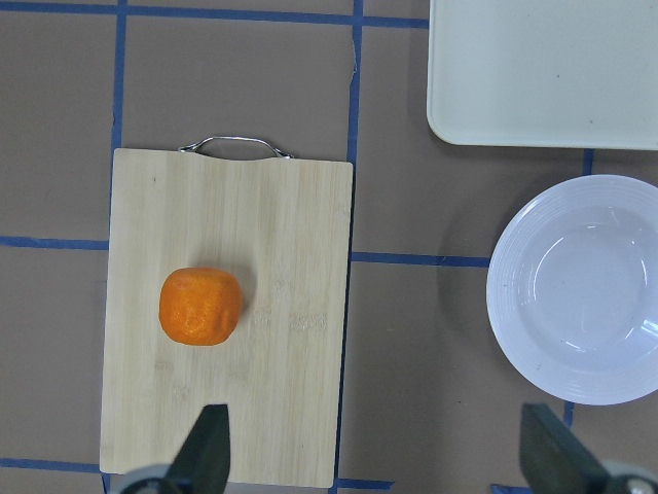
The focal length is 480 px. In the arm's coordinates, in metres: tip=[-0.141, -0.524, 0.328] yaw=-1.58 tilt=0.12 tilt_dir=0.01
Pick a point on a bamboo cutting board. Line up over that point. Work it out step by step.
Bamboo cutting board: pixel (263, 220)
Where the gripper would land: (347, 306)
Offset right in the picture ≈ -0.083 m
Offset up in the picture ≈ 0.090 m
Picture right, in the arm's axes = (cos(yaw), sin(yaw)) = (cos(-1.58), sin(-1.58)) = (-0.009, -1.000)
Picture up, in the arm's axes = (-sin(yaw), cos(yaw)) = (1.000, -0.009)
Move = offset right · picture right + offset up · picture up = -0.083 · (-0.009, -1.000) + 0.090 · (1.000, -0.009) = (0.091, 0.082) m
Target = tip + move = (-0.141, -0.524) + (0.091, 0.082) = (-0.050, -0.442) m
Length of the move = √(0.091² + 0.082²) = 0.122 m
Lined up before the move (within 0.02 m)? 0.122 ≥ 0.02, so no
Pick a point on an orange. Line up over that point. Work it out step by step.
Orange: pixel (199, 297)
Where the gripper would land: (347, 306)
Offset right in the picture ≈ -0.131 m
Offset up in the picture ≈ 0.020 m
Picture right, in the arm's axes = (cos(yaw), sin(yaw)) = (cos(-1.58), sin(-1.58)) = (-0.009, -1.000)
Picture up, in the arm's axes = (-sin(yaw), cos(yaw)) = (1.000, -0.009)
Move = offset right · picture right + offset up · picture up = -0.131 · (-0.009, -1.000) + 0.020 · (1.000, -0.009) = (0.021, 0.131) m
Target = tip + move = (-0.141, -0.524) + (0.021, 0.131) = (-0.120, -0.393) m
Length of the move = √(0.021² + 0.131²) = 0.133 m
Lined up before the move (within 0.02 m)? 0.133 ≥ 0.02, so no
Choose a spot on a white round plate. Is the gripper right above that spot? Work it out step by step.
White round plate: pixel (572, 282)
Where the gripper would land: (347, 306)
Offset right in the picture ≈ 0.229 m
Offset up in the picture ≈ 0.020 m
Picture right, in the arm's axes = (cos(yaw), sin(yaw)) = (cos(-1.58), sin(-1.58)) = (-0.009, -1.000)
Picture up, in the arm's axes = (-sin(yaw), cos(yaw)) = (1.000, -0.009)
Move = offset right · picture right + offset up · picture up = 0.229 · (-0.009, -1.000) + 0.020 · (1.000, -0.009) = (0.018, -0.229) m
Target = tip + move = (-0.141, -0.524) + (0.018, -0.229) = (-0.123, -0.753) m
Length of the move = √(0.018² + (-0.229)²) = 0.230 m
Lined up (within 0.02 m)? 0.230 ≥ 0.02, so no
